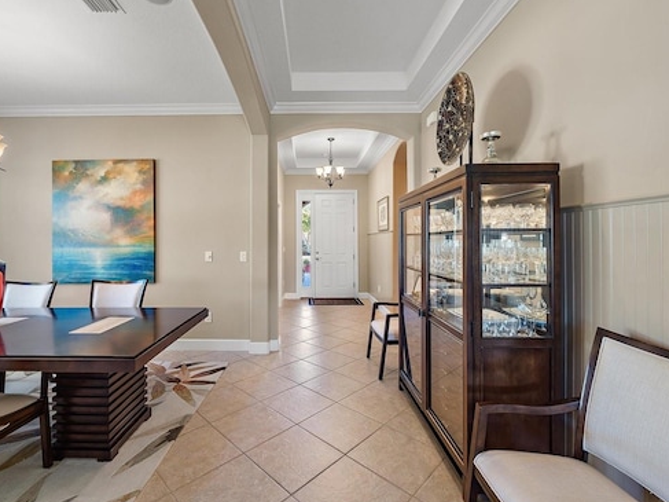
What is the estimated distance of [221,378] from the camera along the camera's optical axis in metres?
3.05

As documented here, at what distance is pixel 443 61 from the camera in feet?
9.44

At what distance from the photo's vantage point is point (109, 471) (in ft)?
5.96

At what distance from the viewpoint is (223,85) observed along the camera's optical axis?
10.8 ft

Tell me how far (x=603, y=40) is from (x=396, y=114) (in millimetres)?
2363

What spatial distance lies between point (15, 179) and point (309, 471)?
4536 mm

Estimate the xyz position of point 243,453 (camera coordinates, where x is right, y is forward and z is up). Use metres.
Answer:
(-0.57, 2.01, -1.24)

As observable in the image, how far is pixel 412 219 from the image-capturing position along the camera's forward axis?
278cm

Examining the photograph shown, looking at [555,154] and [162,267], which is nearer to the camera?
[555,154]

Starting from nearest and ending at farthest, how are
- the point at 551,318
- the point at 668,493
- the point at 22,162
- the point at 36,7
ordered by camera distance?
1. the point at 668,493
2. the point at 551,318
3. the point at 36,7
4. the point at 22,162

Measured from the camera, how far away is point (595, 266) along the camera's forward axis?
1.63 metres

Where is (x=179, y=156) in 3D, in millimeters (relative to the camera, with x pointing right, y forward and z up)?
(-1869, 3743, 1137)

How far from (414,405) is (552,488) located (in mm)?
1512

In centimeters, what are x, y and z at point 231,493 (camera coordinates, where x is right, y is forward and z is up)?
(-54, 170, -125)

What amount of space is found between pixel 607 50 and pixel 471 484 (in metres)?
1.94

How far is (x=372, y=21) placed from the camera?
100 inches

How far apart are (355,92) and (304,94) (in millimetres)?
536

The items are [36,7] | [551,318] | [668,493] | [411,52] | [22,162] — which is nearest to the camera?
[668,493]

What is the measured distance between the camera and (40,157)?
360cm

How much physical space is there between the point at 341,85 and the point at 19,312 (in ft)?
11.4

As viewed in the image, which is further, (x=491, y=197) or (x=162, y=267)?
(x=162, y=267)

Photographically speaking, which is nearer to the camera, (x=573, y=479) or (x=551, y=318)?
(x=573, y=479)

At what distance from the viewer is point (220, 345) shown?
12.6ft
